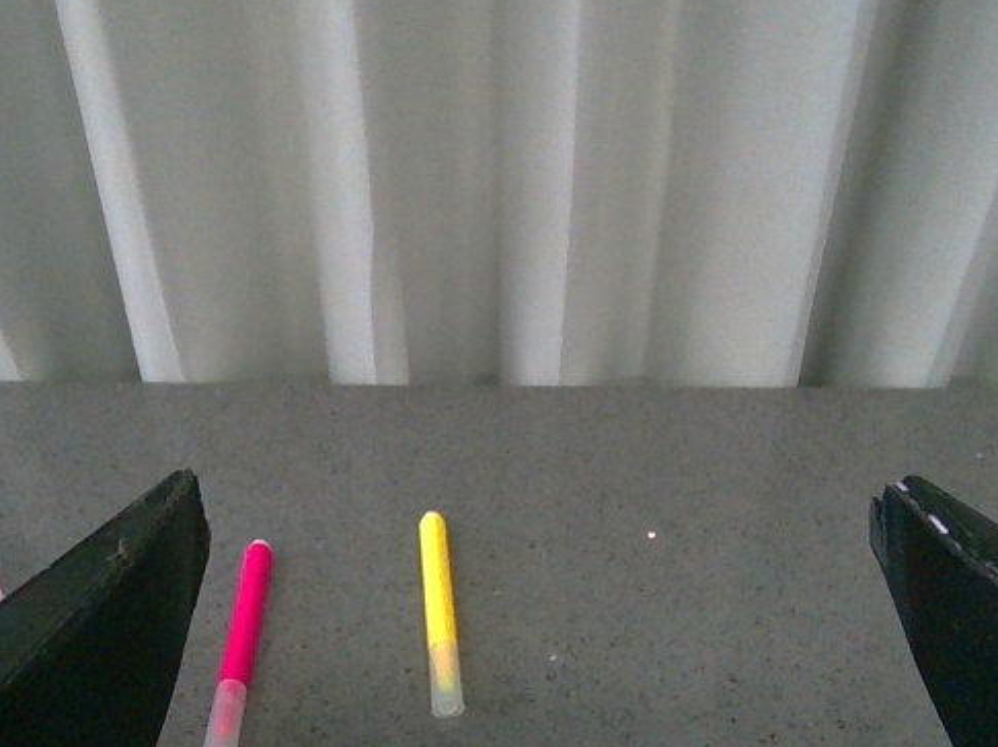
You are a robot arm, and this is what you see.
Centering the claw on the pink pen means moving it 4.8 inches to the left and 11.2 inches down.
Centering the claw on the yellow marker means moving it 0.8 inches to the left and 11.1 inches down.
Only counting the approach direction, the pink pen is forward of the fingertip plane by 8.6 inches.
